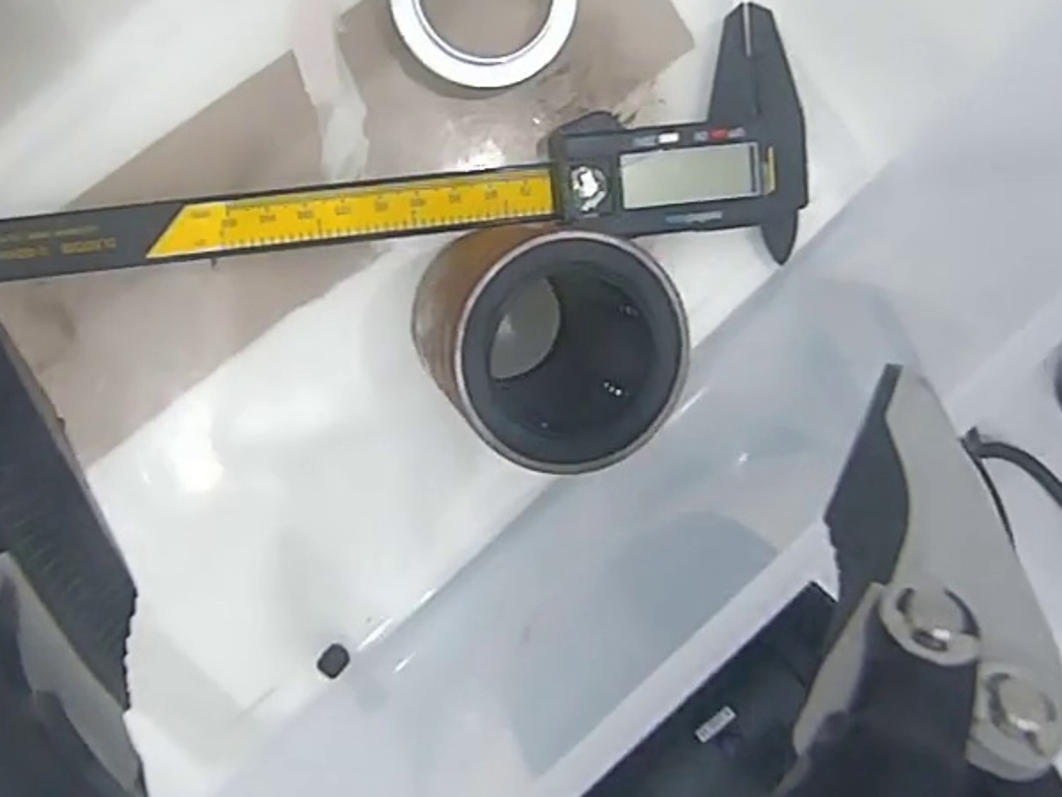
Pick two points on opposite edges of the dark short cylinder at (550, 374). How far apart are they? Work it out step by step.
Real span ≈ 4.9 cm
Edge pixels: (550, 232), (550, 473)
Apparent span = 473 - 232 = 241 px
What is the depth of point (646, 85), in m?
0.243
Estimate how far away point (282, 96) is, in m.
0.229
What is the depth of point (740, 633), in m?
0.160
